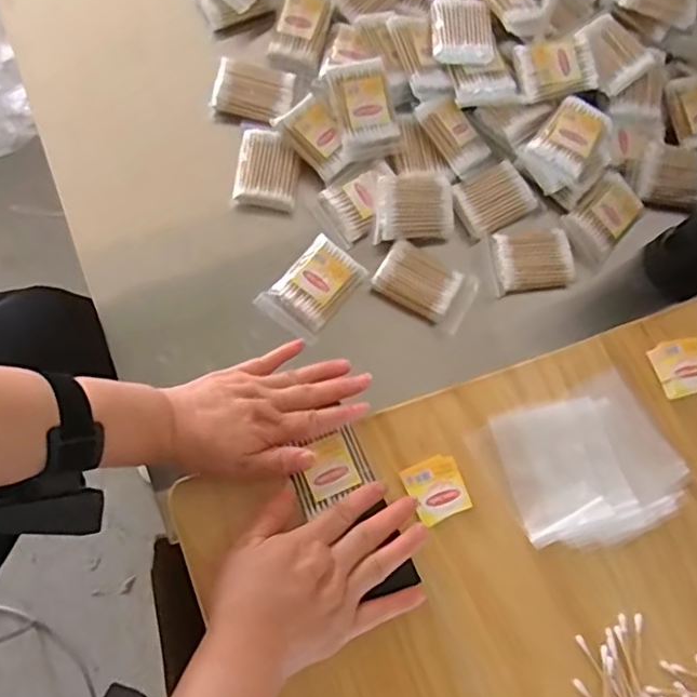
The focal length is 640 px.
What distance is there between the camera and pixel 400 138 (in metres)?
0.635

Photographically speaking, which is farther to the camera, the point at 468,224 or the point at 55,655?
the point at 55,655

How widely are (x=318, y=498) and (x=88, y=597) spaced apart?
0.587 metres

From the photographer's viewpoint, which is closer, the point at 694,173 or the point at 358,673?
the point at 358,673

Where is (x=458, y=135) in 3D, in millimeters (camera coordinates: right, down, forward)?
(107, -209, 646)

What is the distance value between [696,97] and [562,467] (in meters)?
0.427

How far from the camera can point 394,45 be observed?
0.641 meters

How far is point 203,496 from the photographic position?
0.479 metres

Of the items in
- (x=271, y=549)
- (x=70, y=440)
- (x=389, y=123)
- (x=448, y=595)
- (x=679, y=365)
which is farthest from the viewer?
(x=389, y=123)

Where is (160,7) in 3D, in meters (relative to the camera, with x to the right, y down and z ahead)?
(-0.198, -0.358, 0.671)

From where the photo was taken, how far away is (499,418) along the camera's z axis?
0.534m

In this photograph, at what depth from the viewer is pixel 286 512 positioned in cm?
46.4

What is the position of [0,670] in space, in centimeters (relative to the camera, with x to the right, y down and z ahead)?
(-48.3, 44.8, 85.2)

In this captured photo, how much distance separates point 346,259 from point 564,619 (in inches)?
13.65

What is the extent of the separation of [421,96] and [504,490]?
379mm

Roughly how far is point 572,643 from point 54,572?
2.343 ft

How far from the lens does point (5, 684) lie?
2.786ft

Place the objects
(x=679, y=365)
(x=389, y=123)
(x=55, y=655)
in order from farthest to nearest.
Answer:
(x=55, y=655), (x=389, y=123), (x=679, y=365)

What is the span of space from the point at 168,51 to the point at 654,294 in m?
0.563

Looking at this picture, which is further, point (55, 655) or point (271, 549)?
point (55, 655)

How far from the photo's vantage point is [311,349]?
592 millimetres

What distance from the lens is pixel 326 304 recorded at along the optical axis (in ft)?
1.904

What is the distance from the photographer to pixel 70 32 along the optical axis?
65.7 cm
